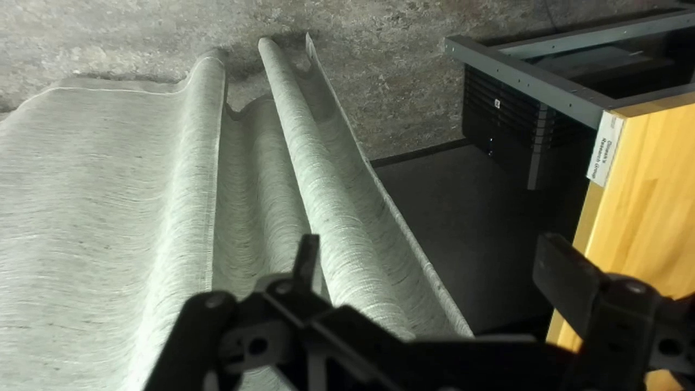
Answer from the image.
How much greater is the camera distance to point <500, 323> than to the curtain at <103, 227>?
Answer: It's 1.65 metres deeper.
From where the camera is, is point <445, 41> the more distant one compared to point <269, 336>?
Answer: Yes
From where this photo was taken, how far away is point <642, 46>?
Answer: Roughly 1.35 metres from the viewpoint.
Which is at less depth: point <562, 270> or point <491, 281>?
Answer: That's point <562, 270>.
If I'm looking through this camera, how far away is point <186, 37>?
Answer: It's roughly 1.25 metres from the lens.
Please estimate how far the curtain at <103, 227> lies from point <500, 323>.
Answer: 2.20 metres
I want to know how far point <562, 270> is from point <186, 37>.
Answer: My estimate is 1.36 metres.
